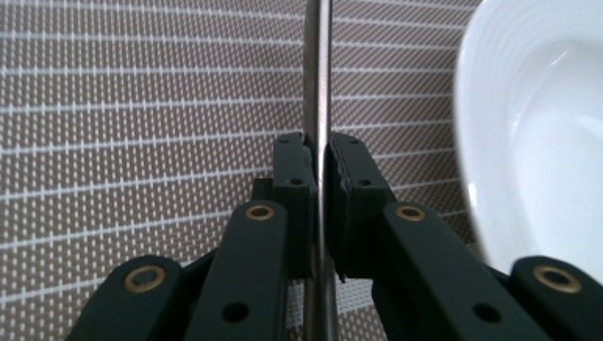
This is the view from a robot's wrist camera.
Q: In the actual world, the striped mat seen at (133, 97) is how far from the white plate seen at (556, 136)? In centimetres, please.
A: Just about 17.5 centimeters.
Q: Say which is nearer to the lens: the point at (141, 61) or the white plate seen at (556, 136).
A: Should be the point at (141, 61).
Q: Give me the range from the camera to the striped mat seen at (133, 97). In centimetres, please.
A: That's 10.6 centimeters.
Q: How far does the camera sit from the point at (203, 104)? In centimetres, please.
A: Somewhere near 11.3 centimeters.
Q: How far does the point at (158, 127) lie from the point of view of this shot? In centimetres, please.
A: About 10.6 centimeters from the camera.
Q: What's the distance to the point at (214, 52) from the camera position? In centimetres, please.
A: The point at (214, 52) sits about 12.1 centimeters away.
